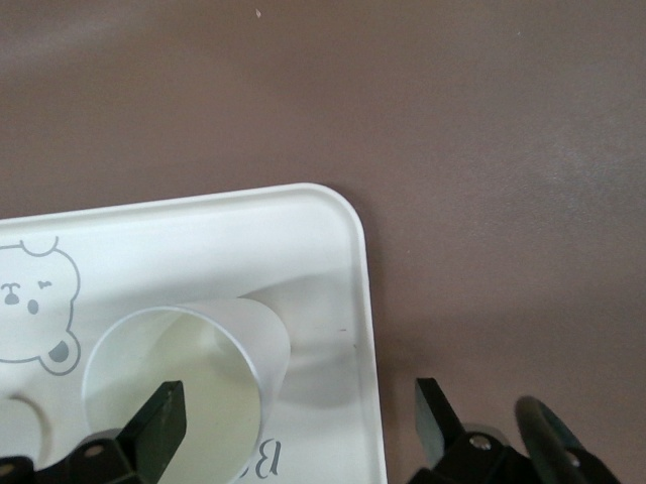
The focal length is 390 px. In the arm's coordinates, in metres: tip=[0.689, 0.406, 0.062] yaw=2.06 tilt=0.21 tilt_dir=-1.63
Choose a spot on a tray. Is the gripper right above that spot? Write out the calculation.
Tray: at (284, 247)
Going straight down, the gripper lands at: (325, 346)
Error right in the image ≈ -0.023 m
Error up in the image ≈ 0.057 m
Image right, in the arm's axes = (cos(yaw), sin(yaw)) = (cos(2.06), sin(2.06)) = (-0.470, 0.883)
Image up, in the arm's axes = (-sin(yaw), cos(yaw)) = (-0.883, -0.470)
Move = error right * image right + error up * image up = -0.023 * (-0.470, 0.883) + 0.057 * (-0.883, -0.470) = (-0.040, -0.047) m
Target = tip + move = (0.689, 0.406) + (-0.040, -0.047) = (0.649, 0.359) m
Length of the move = sqrt((-0.040)^2 + (-0.047)^2) = 0.062 m
Lined up (within 0.02 m)? 0.062 >= 0.02, so no
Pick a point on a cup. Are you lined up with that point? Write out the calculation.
Cup: at (216, 363)
Going straight down, the gripper lands at: (325, 346)
Error right in the image ≈ -0.065 m
Error up in the image ≈ -0.011 m
Image right, in the arm's axes = (cos(yaw), sin(yaw)) = (cos(2.06), sin(2.06)) = (-0.470, 0.883)
Image up, in the arm's axes = (-sin(yaw), cos(yaw)) = (-0.883, -0.470)
Move = error right * image right + error up * image up = -0.065 * (-0.470, 0.883) + (-0.011) * (-0.883, -0.470) = (0.040, -0.052) m
Target = tip + move = (0.689, 0.406) + (0.040, -0.052) = (0.729, 0.354) m
Length of the move = sqrt(0.040^2 + (-0.052)^2) = 0.066 m
Lined up (within 0.02 m)? 0.066 >= 0.02, so no
